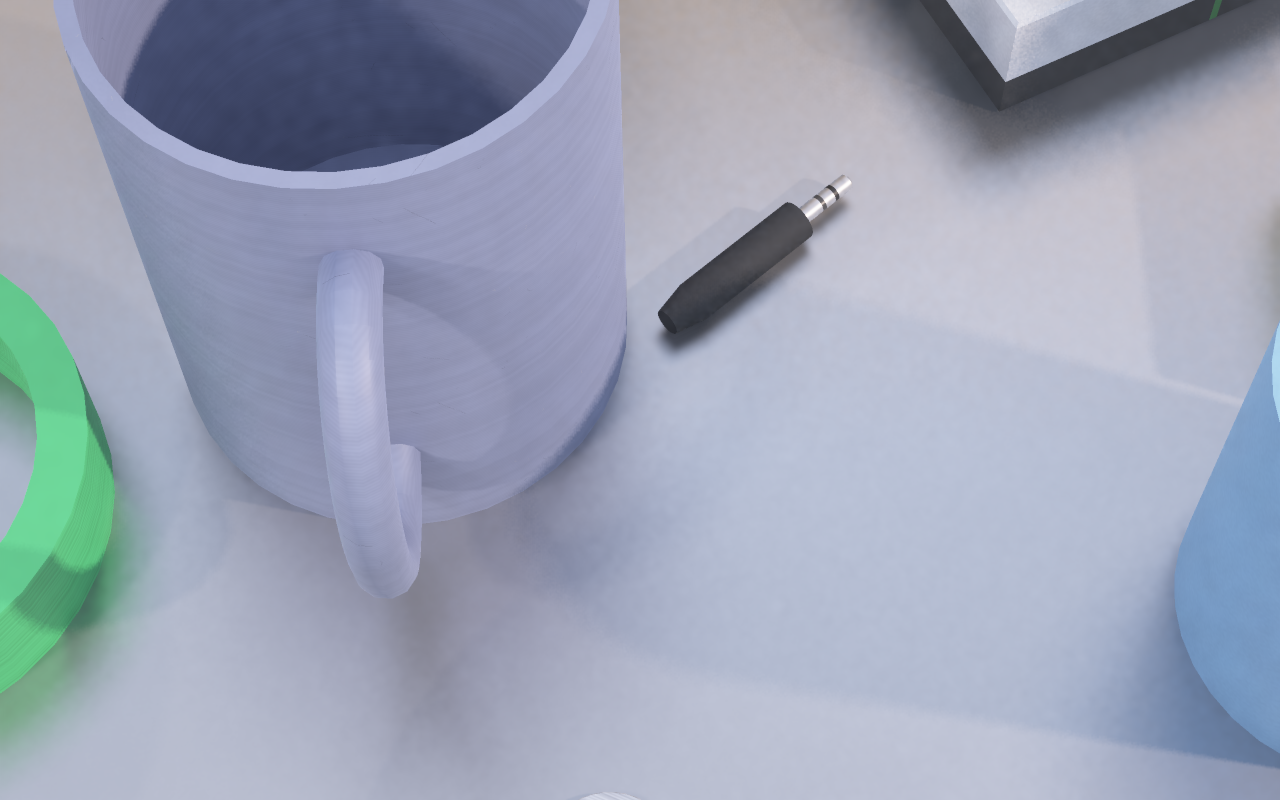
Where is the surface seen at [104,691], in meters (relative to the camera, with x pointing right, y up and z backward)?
(-0.097, -0.053, -0.426)

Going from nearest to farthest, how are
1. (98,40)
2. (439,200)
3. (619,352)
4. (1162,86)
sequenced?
(439,200) < (98,40) < (619,352) < (1162,86)

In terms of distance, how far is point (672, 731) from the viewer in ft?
1.384

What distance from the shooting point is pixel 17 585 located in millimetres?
410

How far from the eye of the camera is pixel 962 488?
1.459 ft

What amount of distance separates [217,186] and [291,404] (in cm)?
6.6

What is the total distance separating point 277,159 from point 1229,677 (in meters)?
0.207

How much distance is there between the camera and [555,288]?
39.6 centimetres

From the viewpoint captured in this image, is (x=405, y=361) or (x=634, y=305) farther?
(x=634, y=305)

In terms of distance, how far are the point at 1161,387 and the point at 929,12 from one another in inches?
3.87

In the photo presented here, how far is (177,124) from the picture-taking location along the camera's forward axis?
0.429 metres

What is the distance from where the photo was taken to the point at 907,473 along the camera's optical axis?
446 mm

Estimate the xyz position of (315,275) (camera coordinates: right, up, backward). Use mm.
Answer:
(-50, 19, -365)

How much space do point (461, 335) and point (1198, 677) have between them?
0.488ft

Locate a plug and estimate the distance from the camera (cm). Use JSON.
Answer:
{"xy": [746, 259], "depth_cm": 46.0}

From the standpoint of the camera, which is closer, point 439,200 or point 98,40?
point 439,200

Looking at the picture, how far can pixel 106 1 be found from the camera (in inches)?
15.13

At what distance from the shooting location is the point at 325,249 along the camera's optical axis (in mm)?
358
